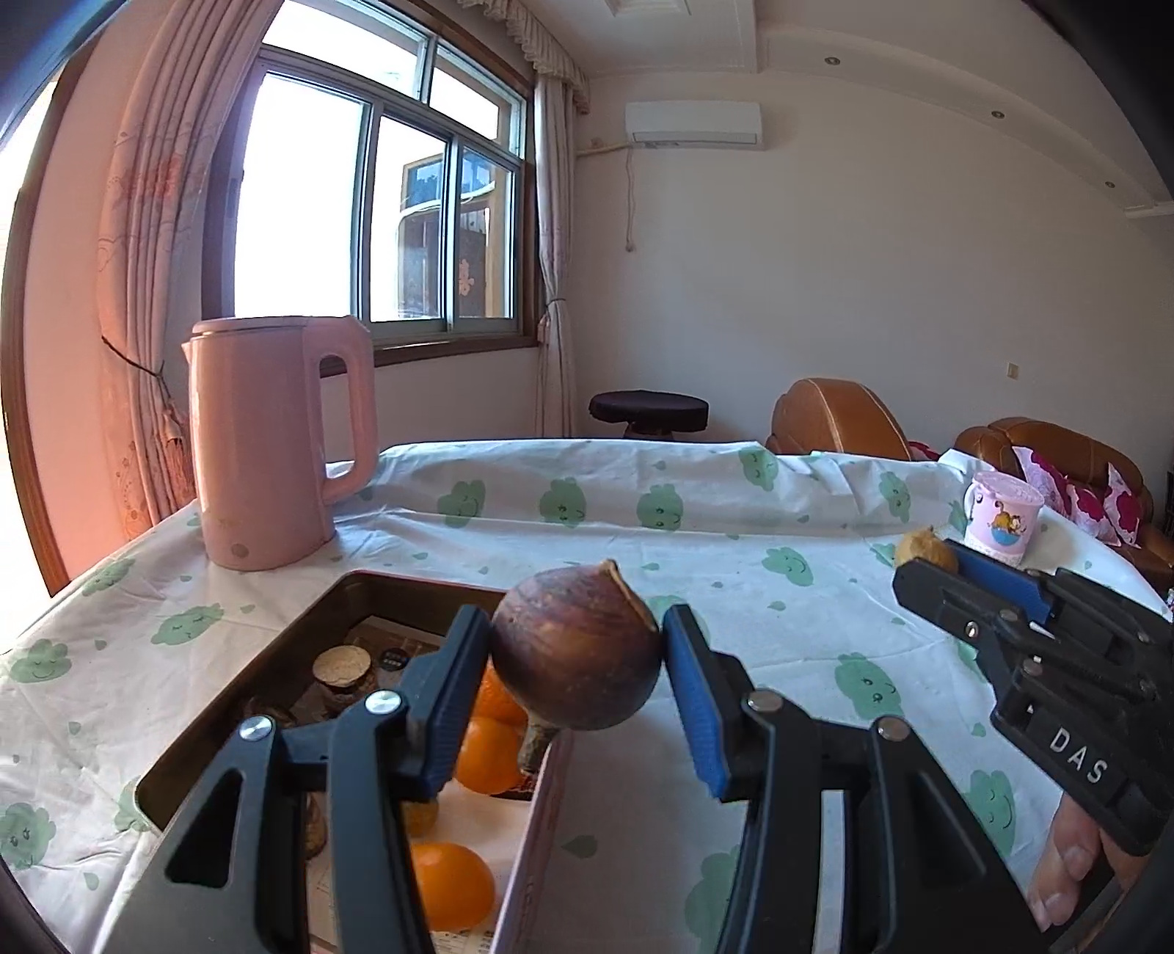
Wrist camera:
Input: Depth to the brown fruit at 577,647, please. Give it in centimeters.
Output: 10.4 centimeters, roughly.
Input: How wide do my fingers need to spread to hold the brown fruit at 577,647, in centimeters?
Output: It's about 4.2 centimeters across.
